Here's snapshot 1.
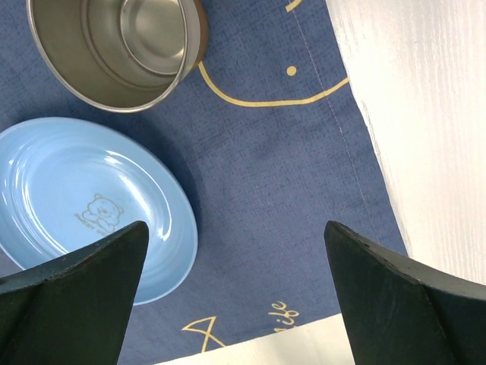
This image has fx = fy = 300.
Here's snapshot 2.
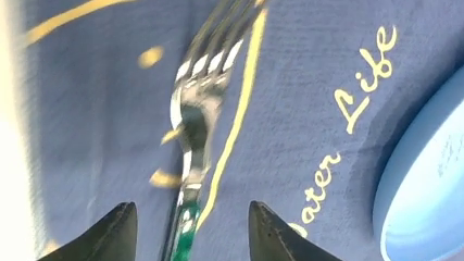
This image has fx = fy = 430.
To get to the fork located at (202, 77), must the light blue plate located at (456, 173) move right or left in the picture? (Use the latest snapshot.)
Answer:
left
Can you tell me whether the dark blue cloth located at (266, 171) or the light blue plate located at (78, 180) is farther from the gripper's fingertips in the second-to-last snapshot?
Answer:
light blue plate
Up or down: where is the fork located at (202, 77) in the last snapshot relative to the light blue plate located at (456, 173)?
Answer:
up
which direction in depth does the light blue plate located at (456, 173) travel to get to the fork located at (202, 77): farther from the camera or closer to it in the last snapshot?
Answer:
closer
